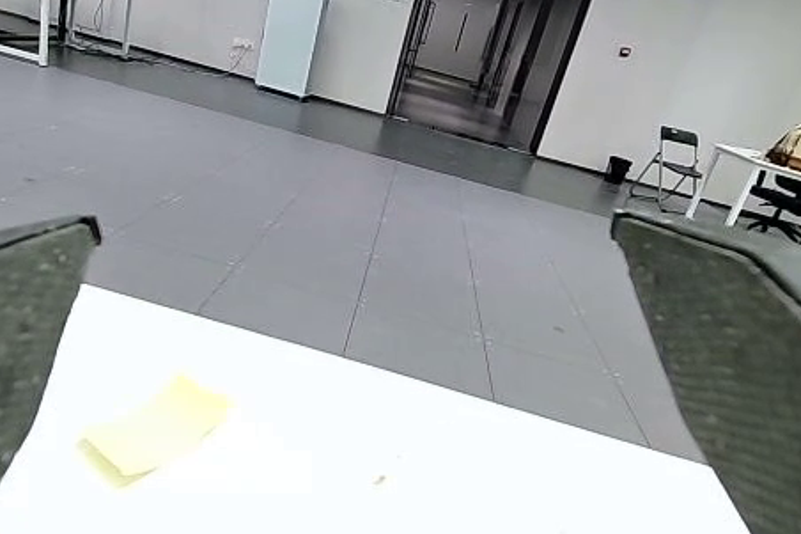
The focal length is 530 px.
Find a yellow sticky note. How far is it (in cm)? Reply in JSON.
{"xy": [167, 426], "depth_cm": 37.3}
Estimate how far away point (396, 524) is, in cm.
34.7
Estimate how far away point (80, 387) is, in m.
0.38
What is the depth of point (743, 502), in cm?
6.6
